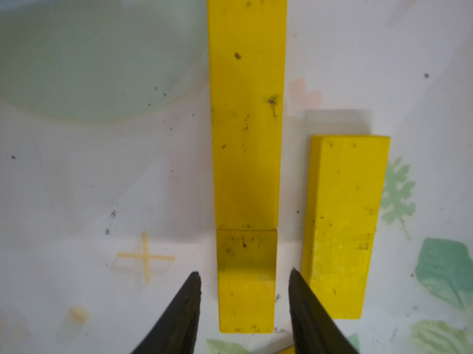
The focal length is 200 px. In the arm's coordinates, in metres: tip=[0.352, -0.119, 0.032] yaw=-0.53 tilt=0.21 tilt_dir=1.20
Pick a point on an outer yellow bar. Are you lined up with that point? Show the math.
Outer yellow bar: at (245, 24)
Going straight down, the gripper lands at: (247, 275)
Offset right in the picture ≈ 0.000 m
Offset up in the picture ≈ 0.104 m
Picture right, in the arm's axes = (cos(yaw), sin(yaw)) = (cos(-0.53), sin(-0.53)) = (0.863, -0.506)
Picture up, in the arm's axes = (-sin(yaw), cos(yaw)) = (0.506, 0.863)
Move = offset right × picture right + offset up × picture up = 0.000 × (0.863, -0.506) + 0.104 × (0.506, 0.863) = (0.053, 0.090) m
Target = tip + move = (0.352, -0.119) + (0.053, 0.090) = (0.405, -0.029) m
Length of the move = √(0.053² + 0.090²) = 0.104 m
Lined up (within 0.02 m)? 0.104 ≥ 0.02, so no
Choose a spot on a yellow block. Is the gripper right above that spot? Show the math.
Yellow block: at (348, 160)
Going straight down, the gripper lands at: (247, 275)
Offset right in the picture ≈ 0.044 m
Offset up in the picture ≈ 0.056 m
Picture right, in the arm's axes = (cos(yaw), sin(yaw)) = (cos(-0.53), sin(-0.53)) = (0.863, -0.506)
Picture up, in the arm's axes = (-sin(yaw), cos(yaw)) = (0.506, 0.863)
Move = offset right × picture right + offset up × picture up = 0.044 × (0.863, -0.506) + 0.056 × (0.506, 0.863) = (0.066, 0.026) m
Target = tip + move = (0.352, -0.119) + (0.066, 0.026) = (0.418, -0.093) m
Length of the move = √(0.066² + 0.026²) = 0.071 m
Lined up (within 0.02 m)? 0.071 ≥ 0.02, so no
